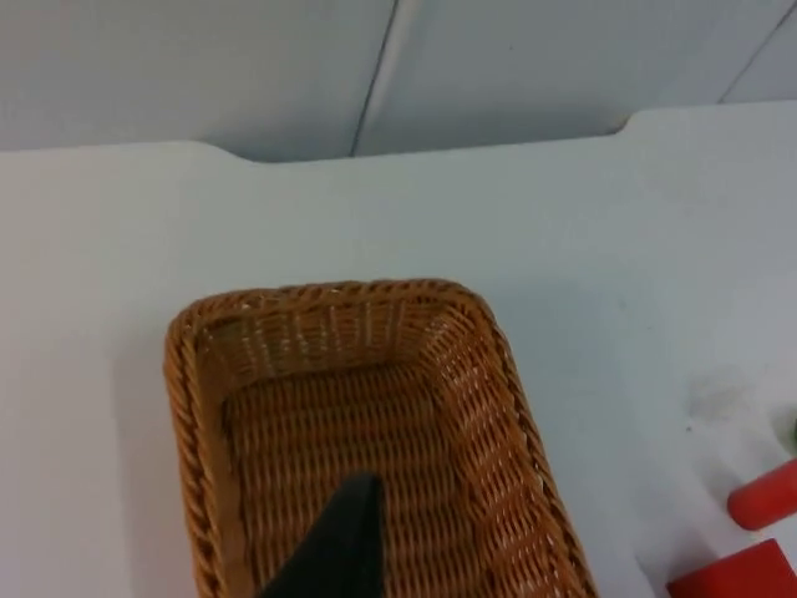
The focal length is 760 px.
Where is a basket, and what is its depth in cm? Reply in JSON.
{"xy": [303, 386], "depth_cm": 45.4}
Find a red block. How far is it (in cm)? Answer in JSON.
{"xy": [756, 572], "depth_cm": 42.8}
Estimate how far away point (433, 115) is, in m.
0.646
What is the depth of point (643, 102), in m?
0.750
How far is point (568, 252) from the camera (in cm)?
60.7
